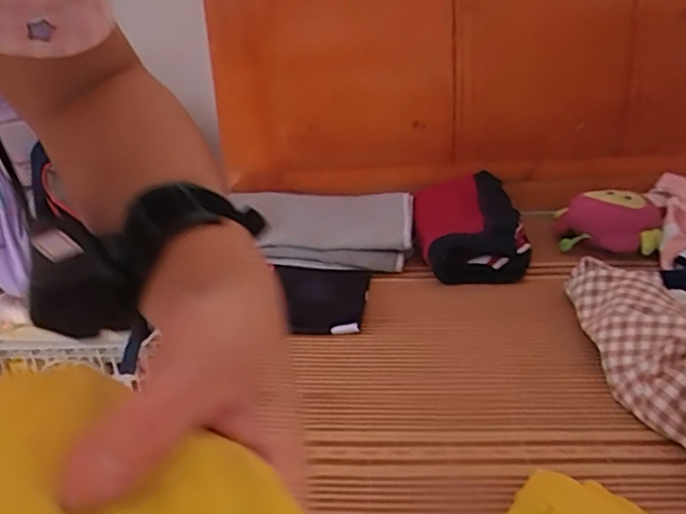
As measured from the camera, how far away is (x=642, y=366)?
0.593 meters

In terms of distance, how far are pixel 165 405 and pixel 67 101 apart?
8.64 inches

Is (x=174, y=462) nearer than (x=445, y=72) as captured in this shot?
Yes

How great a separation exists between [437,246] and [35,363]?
2.410 ft

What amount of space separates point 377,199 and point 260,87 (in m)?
0.329

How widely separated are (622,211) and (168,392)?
0.836 m

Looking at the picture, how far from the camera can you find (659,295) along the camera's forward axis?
2.251ft

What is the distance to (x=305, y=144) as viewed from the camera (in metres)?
1.179

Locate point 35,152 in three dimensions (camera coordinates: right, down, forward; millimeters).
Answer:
(-538, -183, 1050)

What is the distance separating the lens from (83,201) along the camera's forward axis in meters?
0.314

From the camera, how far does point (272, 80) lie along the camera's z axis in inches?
46.55

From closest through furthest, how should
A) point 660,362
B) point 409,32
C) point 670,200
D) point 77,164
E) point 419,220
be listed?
point 77,164
point 660,362
point 670,200
point 419,220
point 409,32

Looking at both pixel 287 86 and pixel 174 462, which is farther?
pixel 287 86

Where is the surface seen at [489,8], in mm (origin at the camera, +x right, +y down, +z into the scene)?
(303, -515, 1221)

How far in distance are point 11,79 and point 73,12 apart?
6.8 centimetres

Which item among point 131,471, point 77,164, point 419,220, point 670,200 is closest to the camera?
point 131,471

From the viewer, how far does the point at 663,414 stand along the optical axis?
544mm

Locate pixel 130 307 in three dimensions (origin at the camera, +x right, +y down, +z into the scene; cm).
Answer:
(-9.4, 2.2, 26.5)

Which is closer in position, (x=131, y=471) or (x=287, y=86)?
(x=131, y=471)

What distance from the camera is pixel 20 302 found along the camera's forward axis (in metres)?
1.072

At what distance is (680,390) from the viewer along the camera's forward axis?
0.551m

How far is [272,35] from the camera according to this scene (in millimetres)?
1196

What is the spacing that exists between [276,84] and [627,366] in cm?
85.3
